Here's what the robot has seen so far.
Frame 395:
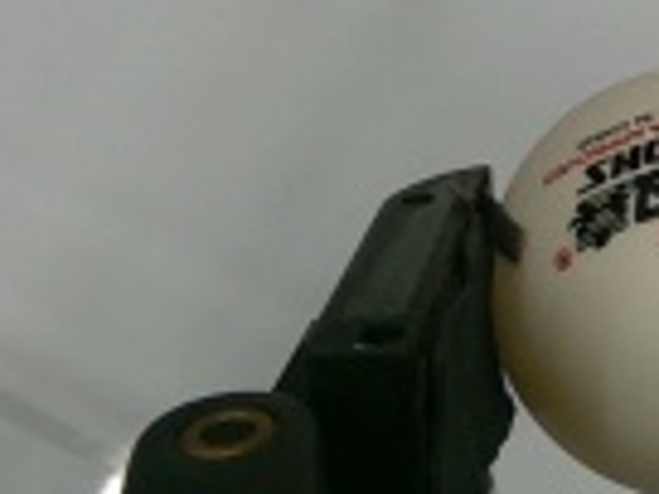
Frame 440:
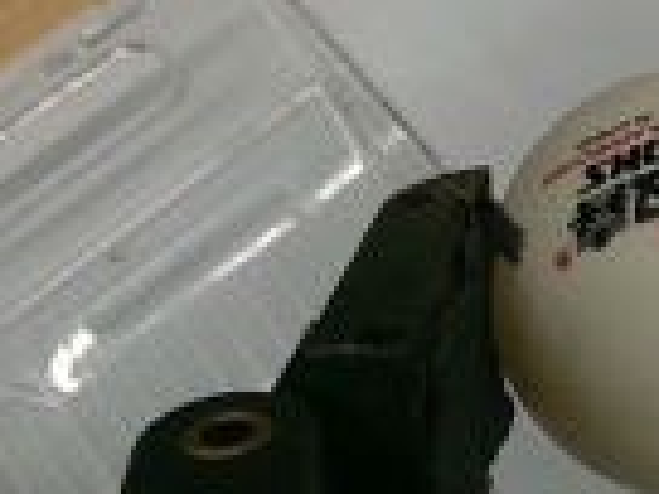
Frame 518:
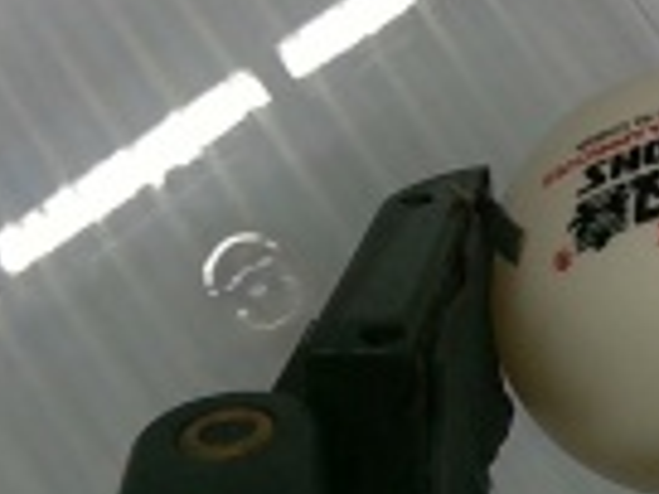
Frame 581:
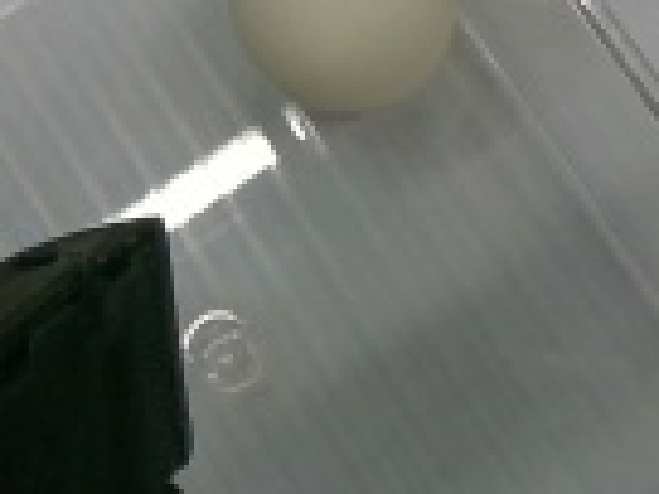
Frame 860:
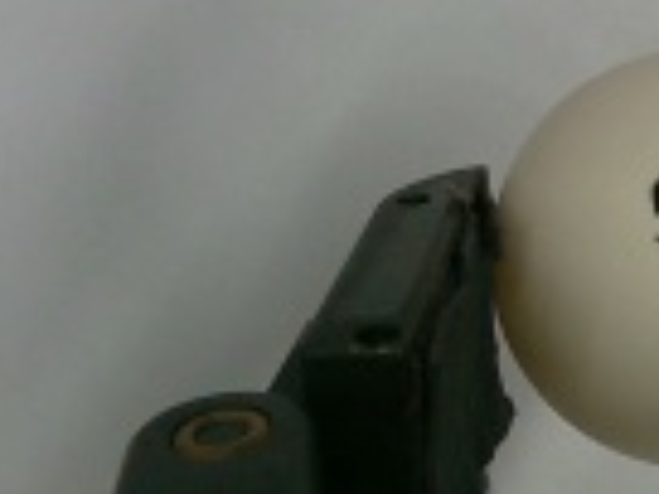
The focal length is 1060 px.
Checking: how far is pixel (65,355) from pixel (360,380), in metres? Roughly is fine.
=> ~0.13 m
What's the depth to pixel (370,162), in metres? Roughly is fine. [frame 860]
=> Looks like 0.18 m.
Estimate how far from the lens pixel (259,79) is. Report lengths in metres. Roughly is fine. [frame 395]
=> 0.31 m, roughly.
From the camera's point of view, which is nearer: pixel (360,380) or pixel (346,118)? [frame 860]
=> Pixel (360,380) is nearer.
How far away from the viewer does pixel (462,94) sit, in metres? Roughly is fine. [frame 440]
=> Roughly 0.33 m.
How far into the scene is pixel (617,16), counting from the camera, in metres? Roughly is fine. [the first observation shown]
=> Maybe 0.28 m.
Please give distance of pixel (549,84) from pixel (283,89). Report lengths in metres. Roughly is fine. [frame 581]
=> roughly 0.05 m
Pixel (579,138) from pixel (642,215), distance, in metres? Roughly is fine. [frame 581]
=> Somewhere around 0.02 m.
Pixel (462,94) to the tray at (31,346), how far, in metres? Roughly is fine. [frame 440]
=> Close to 0.15 m.
